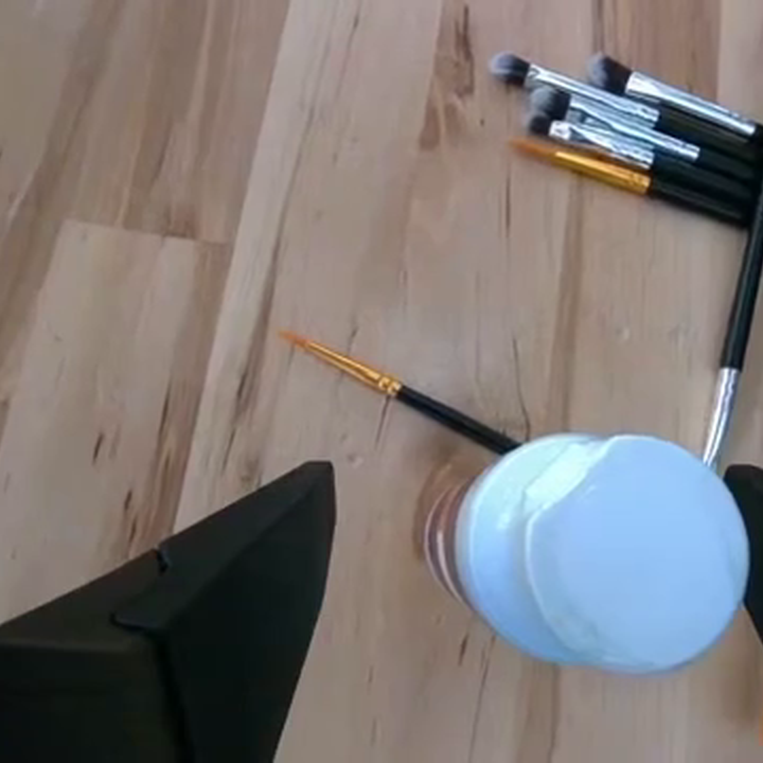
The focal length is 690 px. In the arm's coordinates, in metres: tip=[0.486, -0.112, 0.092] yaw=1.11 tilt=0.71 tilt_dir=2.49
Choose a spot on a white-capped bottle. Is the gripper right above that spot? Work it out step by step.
White-capped bottle: at (600, 545)
Where the gripper would land: (529, 506)
Gap right in the picture ≈ 0.000 m
Gap up in the picture ≈ -0.010 m
Picture right, in the arm's axes = (cos(yaw), sin(yaw)) = (cos(1.11), sin(1.11)) = (0.445, 0.896)
Picture up, in the arm's axes = (-sin(yaw), cos(yaw)) = (-0.896, 0.445)
Move = gap right × picture right + gap up × picture up = 0.000 × (0.445, 0.896) + (-0.010) × (-0.896, 0.445) = (0.009, -0.004) m
Target = tip + move = (0.486, -0.112) + (0.009, -0.004) = (0.495, -0.116) m
Distance to move = √(0.009² + (-0.004)²) = 0.010 m
Lined up (within 0.02 m)? 0.010 < 0.02, so yes
